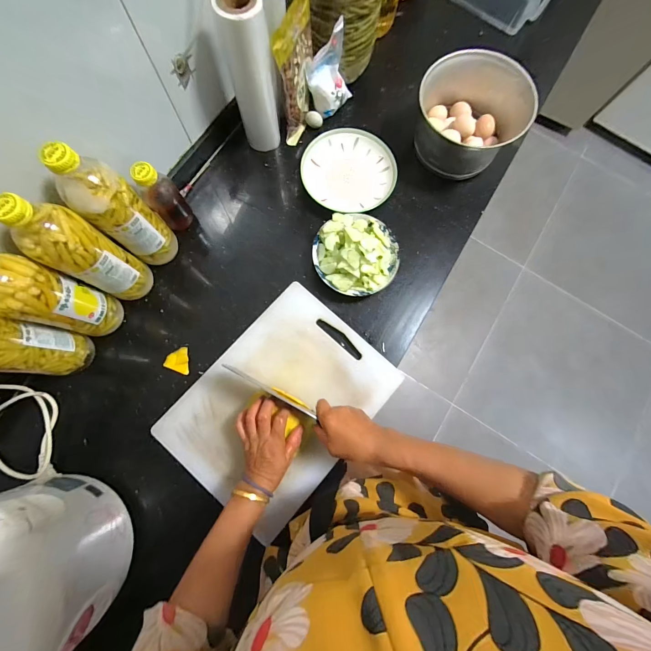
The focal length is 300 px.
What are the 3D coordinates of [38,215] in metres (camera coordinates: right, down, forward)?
(-0.359, -0.137, 0.372)

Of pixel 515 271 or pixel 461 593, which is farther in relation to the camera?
pixel 515 271

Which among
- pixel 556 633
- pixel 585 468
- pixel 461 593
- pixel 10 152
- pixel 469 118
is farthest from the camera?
pixel 585 468

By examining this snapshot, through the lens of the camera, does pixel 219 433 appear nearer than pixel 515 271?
Yes

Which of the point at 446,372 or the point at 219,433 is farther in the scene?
the point at 446,372

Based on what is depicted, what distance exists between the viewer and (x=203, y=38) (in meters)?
0.502

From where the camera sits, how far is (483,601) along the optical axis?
0.174 meters

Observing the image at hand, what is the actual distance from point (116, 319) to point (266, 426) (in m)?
0.356

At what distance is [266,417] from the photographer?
0.449 m

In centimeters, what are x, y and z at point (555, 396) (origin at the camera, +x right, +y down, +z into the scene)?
(106.1, 32.9, 137.0)

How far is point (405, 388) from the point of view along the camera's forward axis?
4.145 ft

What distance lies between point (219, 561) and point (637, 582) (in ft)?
1.274

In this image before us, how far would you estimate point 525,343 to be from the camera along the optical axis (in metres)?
1.408

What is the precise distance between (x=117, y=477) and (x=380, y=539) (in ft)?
1.678

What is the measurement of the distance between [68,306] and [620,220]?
2.231 m

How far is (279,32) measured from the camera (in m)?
0.493

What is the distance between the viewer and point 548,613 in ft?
0.528

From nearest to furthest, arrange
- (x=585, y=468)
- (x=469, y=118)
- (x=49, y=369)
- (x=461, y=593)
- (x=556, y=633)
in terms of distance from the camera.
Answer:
(x=556, y=633)
(x=461, y=593)
(x=49, y=369)
(x=469, y=118)
(x=585, y=468)

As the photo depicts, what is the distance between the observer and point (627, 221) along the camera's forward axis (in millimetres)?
1499

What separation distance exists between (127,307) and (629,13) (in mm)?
2050

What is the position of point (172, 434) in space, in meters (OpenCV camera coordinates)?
(-0.272, 0.194, 0.528)

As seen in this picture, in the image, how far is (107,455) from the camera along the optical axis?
0.535 metres

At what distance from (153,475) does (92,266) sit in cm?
36.8
